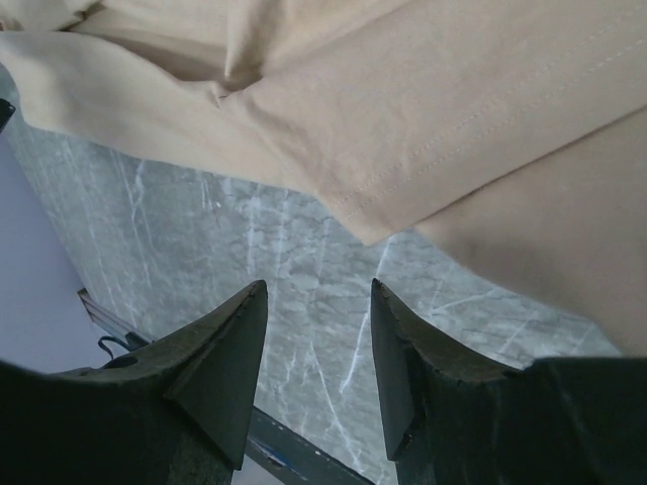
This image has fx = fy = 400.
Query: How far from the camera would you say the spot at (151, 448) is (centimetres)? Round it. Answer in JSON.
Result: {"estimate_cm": 6}
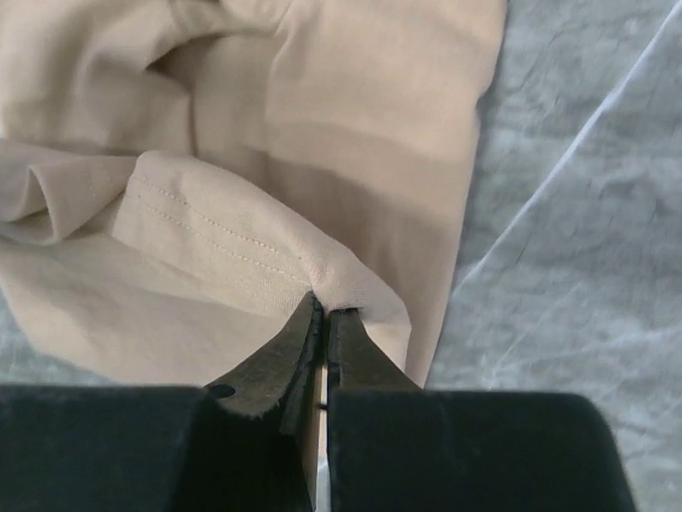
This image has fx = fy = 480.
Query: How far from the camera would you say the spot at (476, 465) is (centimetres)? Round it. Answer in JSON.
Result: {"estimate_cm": 3}
